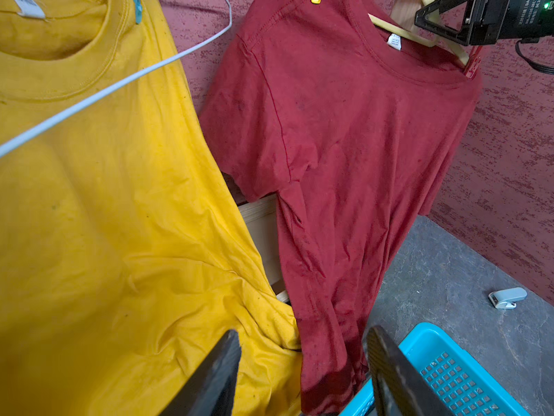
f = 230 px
The gripper must shift which way to line up with the yellow shirt at (118, 266), left or right?
[a] right
[b] left
Answer: [b]
How far forward along the gripper's axis does the yellow shirt at (118, 266) sit relative to the gripper's fingertips?
[a] 5.5 centimeters
[b] 11.9 centimeters
Answer: [b]
